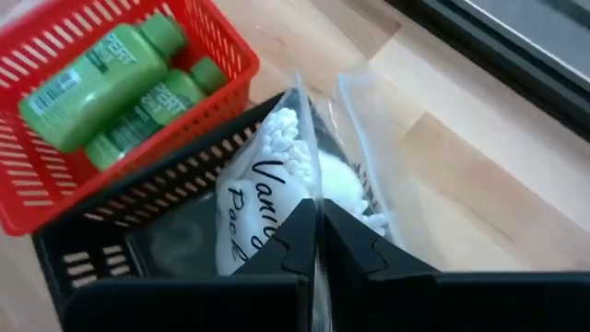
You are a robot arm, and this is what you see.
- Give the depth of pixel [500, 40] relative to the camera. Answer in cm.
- That's 20.2 centimeters.
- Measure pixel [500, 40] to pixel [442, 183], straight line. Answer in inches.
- That's roughly 4.2 inches.
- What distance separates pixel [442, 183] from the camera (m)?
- Roughly 0.200 meters from the viewpoint.
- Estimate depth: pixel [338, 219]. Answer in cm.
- Looks like 8.6 centimeters.
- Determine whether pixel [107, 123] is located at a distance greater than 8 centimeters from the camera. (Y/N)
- Y.
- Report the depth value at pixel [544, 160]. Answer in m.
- 0.201 meters, roughly.
